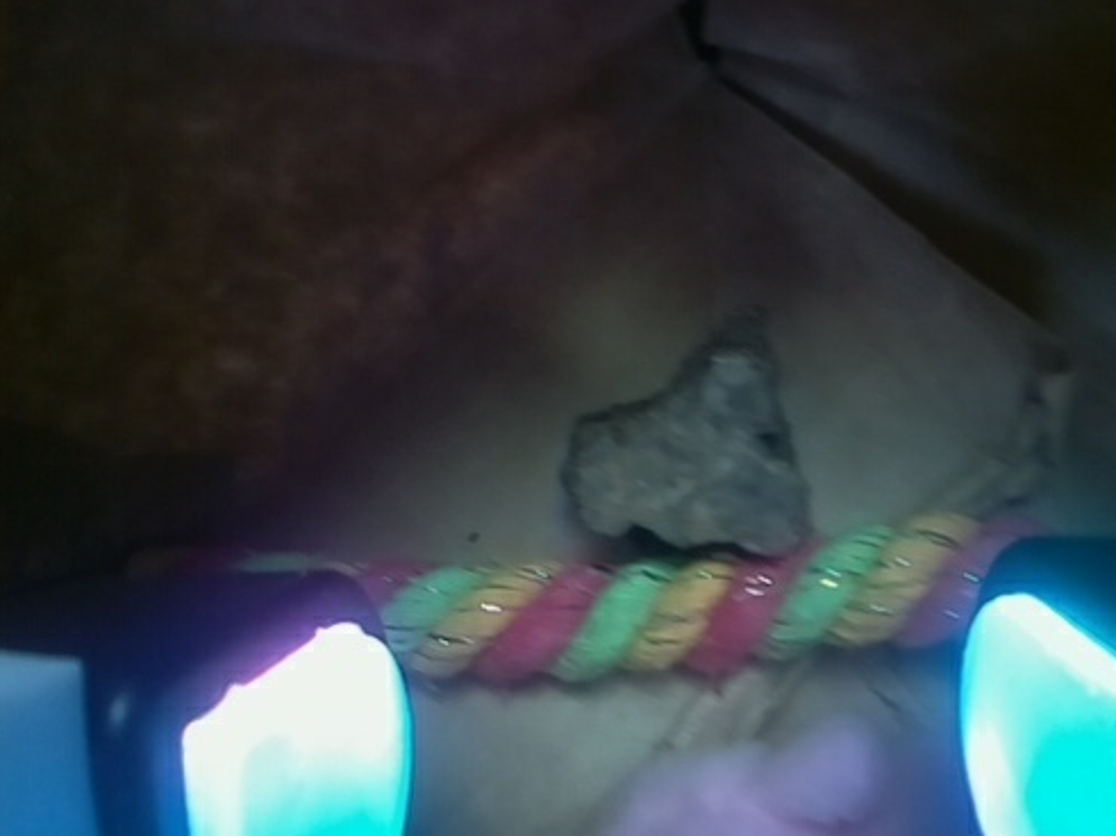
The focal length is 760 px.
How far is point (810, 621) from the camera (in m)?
0.106
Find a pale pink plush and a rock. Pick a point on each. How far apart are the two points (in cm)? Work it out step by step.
Pale pink plush: at (780, 807), depth ≈ 9.0 cm
Rock: at (694, 444), depth ≈ 10.5 cm
Difference across the image ≈ 4.4 cm
Depth difference = 10.5 − 9.0 = 1.5 cm
Total distance = √(difference across the image² + depth difference²) = √(4.4² + 1.5²) = 4.6 cm
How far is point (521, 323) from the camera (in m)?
0.147
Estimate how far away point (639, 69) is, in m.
0.148
